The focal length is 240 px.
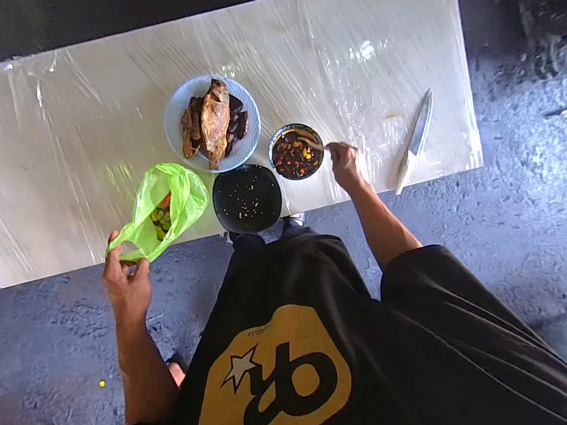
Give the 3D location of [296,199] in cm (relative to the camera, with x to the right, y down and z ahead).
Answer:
(3.7, -3.7, 68.1)

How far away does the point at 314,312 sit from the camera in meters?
0.304

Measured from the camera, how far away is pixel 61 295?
145.4cm

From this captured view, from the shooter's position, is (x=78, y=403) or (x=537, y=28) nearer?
(x=537, y=28)

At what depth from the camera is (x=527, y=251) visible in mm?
1479

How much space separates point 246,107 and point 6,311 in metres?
1.813

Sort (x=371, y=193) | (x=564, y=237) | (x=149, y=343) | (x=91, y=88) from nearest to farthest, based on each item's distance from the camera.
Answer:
(x=149, y=343) → (x=371, y=193) → (x=91, y=88) → (x=564, y=237)

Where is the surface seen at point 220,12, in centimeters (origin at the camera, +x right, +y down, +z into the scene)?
(-17.1, -54.1, 65.1)

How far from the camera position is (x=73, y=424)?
1558 mm

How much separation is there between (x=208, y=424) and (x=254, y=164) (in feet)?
1.876

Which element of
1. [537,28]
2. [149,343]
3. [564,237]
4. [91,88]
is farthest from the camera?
[564,237]

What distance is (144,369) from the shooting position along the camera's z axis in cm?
39.1

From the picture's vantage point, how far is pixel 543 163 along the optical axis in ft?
4.765

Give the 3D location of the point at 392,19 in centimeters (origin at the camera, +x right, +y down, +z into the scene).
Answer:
(29.7, -52.6, 65.7)

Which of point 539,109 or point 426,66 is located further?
point 539,109

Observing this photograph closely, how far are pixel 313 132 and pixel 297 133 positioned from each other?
0.042m

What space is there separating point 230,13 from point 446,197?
1.429 meters

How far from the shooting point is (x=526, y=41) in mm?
1264

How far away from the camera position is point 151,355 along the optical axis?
1.330 feet

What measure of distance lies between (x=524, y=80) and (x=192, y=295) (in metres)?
2.337

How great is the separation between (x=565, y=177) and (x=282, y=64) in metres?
1.919

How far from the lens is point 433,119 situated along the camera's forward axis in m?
0.704
